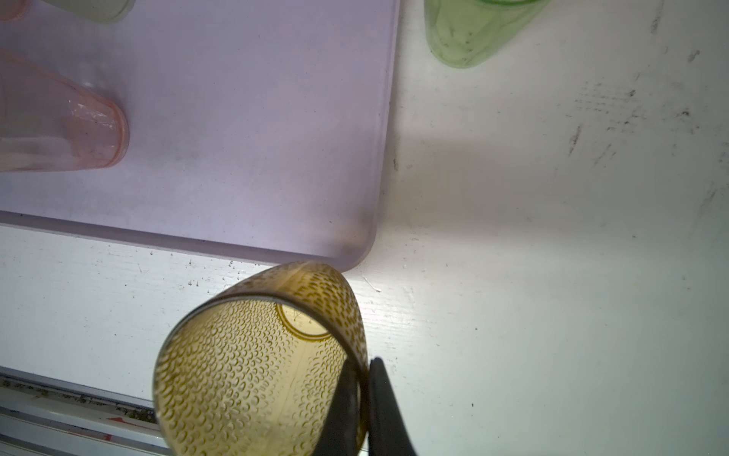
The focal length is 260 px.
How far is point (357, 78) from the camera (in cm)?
18.5
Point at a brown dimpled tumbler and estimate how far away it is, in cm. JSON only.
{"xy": [251, 358], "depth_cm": 12.4}
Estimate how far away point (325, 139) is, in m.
0.192
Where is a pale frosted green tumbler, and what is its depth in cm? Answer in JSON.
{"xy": [469, 27], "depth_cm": 12.8}
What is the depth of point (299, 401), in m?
0.120
